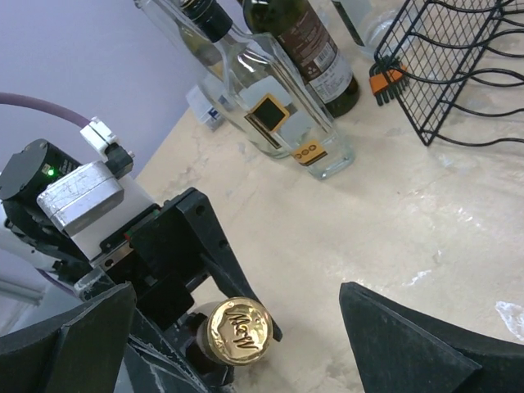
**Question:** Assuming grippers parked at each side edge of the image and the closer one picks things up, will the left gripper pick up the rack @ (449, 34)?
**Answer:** No.

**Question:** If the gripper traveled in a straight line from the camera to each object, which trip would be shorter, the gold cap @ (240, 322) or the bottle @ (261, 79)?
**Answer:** The gold cap.

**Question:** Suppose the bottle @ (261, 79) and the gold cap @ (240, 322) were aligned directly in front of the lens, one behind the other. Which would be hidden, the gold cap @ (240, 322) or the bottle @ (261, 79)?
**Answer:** The bottle.

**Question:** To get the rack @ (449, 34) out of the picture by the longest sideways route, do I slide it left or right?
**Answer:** Left.

